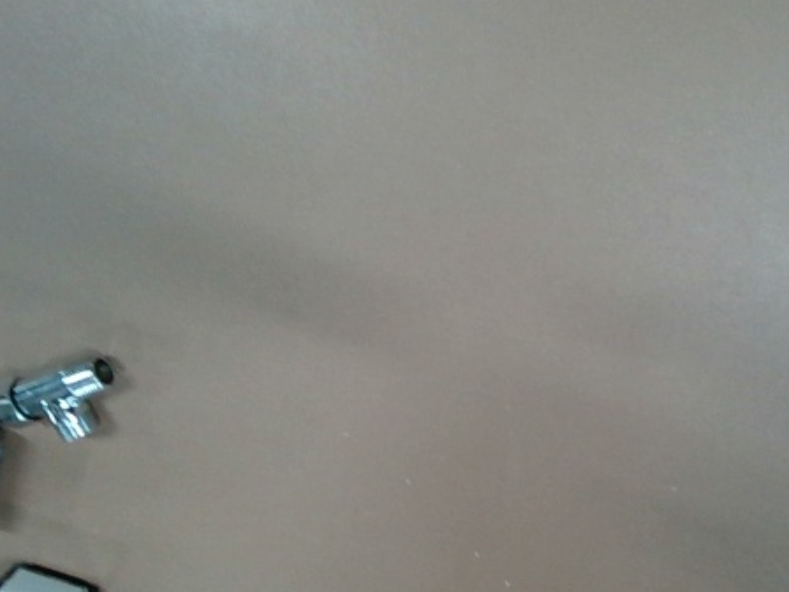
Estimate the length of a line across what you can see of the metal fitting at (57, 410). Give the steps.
True size: about 3.7 cm
Edges: (46, 372), (67, 441)
Apparent size = sqrt((67 - 46)^2 + (441 - 372)^2) = 72 px
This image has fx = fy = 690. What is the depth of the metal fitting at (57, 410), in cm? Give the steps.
Distance from the camera = focal length * true size / apparent size = 690 * 3.7 / 72 = 35.5 cm
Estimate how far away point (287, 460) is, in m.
0.374
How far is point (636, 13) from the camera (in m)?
0.302
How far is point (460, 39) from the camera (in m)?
0.307
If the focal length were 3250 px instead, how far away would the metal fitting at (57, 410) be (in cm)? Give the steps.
Distance from the camera = focal length * true size / apparent size = 3250 * 3.7 / 72 = 167.0 cm
